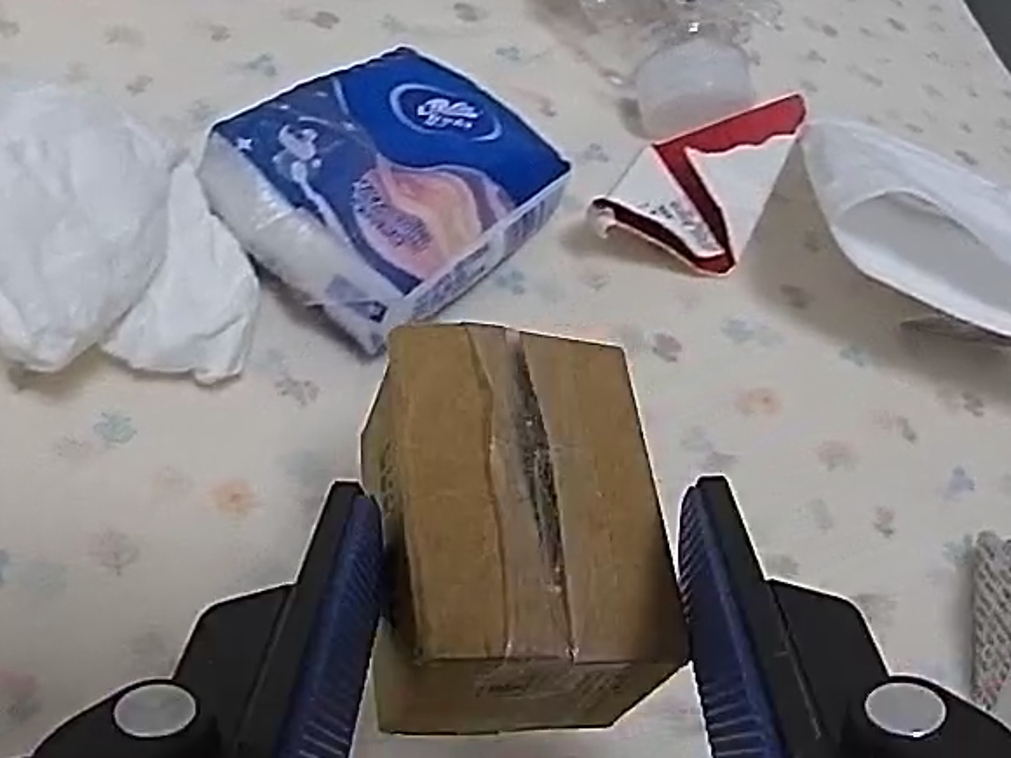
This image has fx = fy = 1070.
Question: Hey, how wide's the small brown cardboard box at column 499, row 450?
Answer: 3.2 centimetres.

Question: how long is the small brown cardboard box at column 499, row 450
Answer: 4.9 centimetres.

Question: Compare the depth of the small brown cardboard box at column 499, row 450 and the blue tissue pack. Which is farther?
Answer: The blue tissue pack.

